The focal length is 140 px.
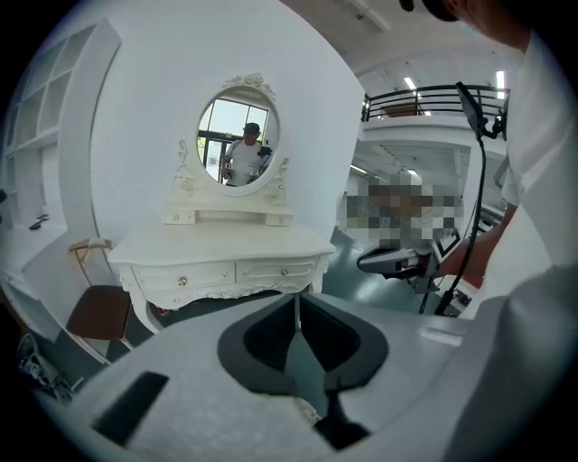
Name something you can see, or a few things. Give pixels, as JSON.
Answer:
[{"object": "oval mirror", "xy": [237, 143]}]

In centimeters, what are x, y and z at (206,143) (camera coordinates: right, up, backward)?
(-47.0, 48.8, -60.6)

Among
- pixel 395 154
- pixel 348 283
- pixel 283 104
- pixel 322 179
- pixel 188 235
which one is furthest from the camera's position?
pixel 395 154

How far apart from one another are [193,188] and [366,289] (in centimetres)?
215.5

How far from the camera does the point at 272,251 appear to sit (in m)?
0.561

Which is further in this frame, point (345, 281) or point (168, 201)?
point (345, 281)

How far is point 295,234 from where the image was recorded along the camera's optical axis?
0.782 metres

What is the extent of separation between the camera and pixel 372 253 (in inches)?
9.97

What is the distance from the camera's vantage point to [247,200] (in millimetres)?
807

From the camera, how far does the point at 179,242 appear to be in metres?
0.463

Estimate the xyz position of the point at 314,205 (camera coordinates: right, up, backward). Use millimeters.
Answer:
(186, 203, -1058)

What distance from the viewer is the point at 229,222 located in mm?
746

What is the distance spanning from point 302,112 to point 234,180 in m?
0.620

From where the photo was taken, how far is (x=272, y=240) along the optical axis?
0.656 meters

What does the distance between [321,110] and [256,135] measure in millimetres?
496

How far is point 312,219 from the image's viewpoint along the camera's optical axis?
1104 millimetres

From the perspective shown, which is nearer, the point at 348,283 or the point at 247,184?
the point at 247,184

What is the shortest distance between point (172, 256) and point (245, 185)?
1.813 ft
